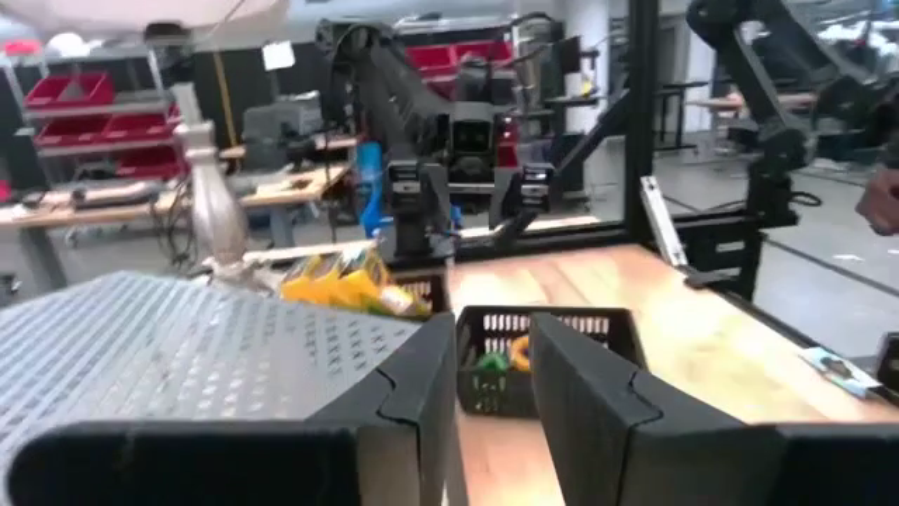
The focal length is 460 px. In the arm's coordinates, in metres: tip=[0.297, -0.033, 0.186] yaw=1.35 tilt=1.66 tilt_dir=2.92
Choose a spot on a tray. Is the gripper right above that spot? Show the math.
Tray: at (499, 395)
Going straight down, the gripper lands: below the image
Gap right in the image: about 0.007 m
Gap up in the image: about 0.211 m
Image right, in the arm's axes = (cos(yaw), sin(yaw)) = (cos(1.35), sin(1.35)) = (0.219, 0.976)
Image up, in the arm's axes = (-sin(yaw), cos(yaw)) = (-0.976, 0.219)
Move = gap right * image right + gap up * image up = 0.007 * (0.219, 0.976) + 0.211 * (-0.976, 0.219) = (-0.204, 0.053) m
Goal = tip + move = (0.297, -0.033) + (-0.204, 0.053) = (0.093, 0.020) m
Length of the move = sqrt((-0.204)^2 + 0.053^2) = 0.211 m
Lined up (within 0.02 m)? 0.211 >= 0.02, so no
